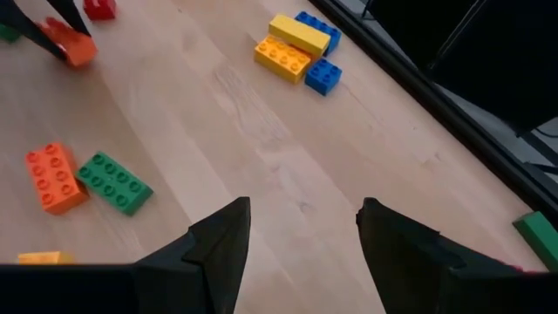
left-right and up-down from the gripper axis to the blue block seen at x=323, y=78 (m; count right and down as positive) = 0.041, -0.029
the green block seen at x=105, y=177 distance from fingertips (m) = 0.234
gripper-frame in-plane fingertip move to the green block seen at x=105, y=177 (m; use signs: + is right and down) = -0.174, 0.054
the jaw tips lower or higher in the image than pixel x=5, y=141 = lower
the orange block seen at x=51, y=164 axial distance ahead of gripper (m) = 0.150
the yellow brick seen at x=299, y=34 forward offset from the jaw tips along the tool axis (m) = 0.271
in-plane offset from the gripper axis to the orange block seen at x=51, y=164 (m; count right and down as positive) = -0.226, 0.041
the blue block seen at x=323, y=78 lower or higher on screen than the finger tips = higher
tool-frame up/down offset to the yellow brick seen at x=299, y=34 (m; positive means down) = -0.077
